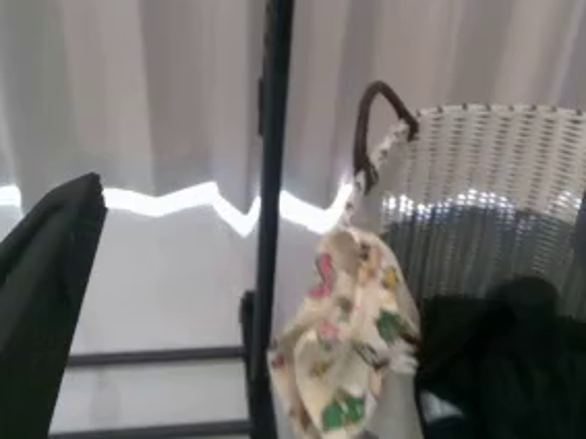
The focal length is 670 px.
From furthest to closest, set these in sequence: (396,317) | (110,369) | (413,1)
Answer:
1. (413,1)
2. (110,369)
3. (396,317)

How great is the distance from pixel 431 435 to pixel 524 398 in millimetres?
72

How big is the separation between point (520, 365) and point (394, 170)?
351 millimetres

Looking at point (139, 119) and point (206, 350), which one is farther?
point (139, 119)

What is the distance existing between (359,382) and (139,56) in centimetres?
90.1

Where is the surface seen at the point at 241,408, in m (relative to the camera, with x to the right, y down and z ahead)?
(-0.077, 0.276, 0.987)

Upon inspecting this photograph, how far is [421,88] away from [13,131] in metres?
0.794

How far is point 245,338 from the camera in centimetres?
107.3

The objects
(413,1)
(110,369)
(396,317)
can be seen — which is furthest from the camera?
(413,1)

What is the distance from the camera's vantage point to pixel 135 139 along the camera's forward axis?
1.333m

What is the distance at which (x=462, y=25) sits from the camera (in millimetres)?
1256

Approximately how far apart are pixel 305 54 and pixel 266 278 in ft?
1.780

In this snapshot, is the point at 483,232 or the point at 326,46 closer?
the point at 483,232

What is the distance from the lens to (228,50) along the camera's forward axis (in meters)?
1.228

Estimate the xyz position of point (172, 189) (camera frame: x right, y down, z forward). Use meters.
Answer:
(-0.250, -0.063, 1.391)

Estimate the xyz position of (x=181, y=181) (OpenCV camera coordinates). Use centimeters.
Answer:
(-23.3, -8.0, 138.8)

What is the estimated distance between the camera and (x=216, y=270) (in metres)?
1.220

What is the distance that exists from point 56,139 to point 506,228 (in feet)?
2.832

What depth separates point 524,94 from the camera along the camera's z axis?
1347 mm

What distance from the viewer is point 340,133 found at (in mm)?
1343

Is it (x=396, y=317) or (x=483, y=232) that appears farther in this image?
(x=483, y=232)

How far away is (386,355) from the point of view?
490mm

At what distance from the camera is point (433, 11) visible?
123.6 centimetres
